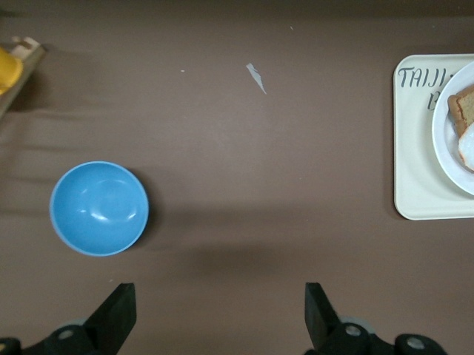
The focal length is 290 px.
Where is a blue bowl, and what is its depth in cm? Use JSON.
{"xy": [99, 201], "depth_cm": 43.5}
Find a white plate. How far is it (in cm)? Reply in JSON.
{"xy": [445, 137], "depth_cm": 45.9}
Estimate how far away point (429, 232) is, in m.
0.474
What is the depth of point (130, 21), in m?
0.439
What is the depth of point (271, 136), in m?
0.456
